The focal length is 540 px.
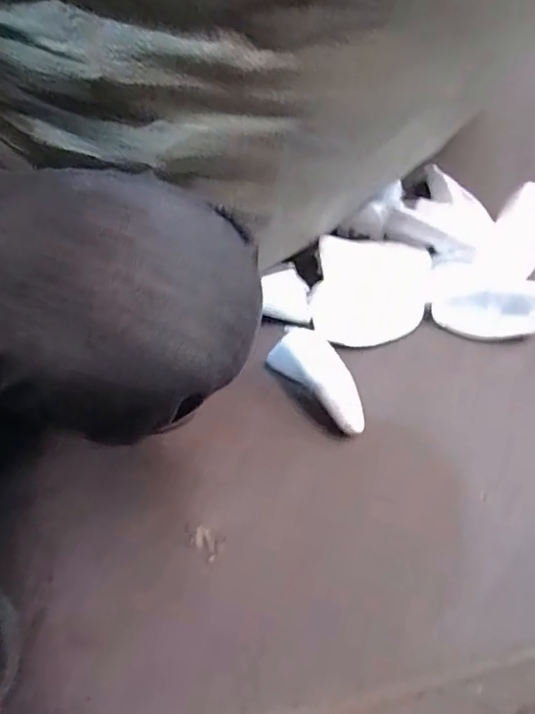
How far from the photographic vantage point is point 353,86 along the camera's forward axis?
1.682ft

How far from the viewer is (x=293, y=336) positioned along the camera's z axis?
2.218ft

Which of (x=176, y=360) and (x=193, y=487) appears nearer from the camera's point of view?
(x=176, y=360)

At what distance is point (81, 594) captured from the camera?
0.583m

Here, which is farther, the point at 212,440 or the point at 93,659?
the point at 212,440

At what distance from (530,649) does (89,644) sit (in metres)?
0.463

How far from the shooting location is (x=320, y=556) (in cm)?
61.9

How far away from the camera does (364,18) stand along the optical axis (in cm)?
45.5

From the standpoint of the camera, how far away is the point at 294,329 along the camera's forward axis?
26.92 inches

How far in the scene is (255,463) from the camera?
0.660m

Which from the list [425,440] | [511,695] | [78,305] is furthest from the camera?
[425,440]

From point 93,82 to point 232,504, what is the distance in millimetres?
458

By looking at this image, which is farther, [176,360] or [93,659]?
[93,659]

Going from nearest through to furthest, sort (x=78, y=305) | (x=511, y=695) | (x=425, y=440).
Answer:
(x=78, y=305) < (x=511, y=695) < (x=425, y=440)

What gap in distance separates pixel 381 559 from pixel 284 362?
10.18 inches

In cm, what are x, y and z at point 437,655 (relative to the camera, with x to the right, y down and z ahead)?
(18.0, 31.5, 56.1)

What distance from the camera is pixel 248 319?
0.950ft

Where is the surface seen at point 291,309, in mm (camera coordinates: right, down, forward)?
(33, -63, 733)

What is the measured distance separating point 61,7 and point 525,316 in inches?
25.14

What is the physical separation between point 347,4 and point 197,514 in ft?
1.723

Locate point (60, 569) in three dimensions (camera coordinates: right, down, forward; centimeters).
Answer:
(-23.0, 23.6, 59.1)

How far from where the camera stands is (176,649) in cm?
56.7

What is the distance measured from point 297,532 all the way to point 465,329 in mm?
363
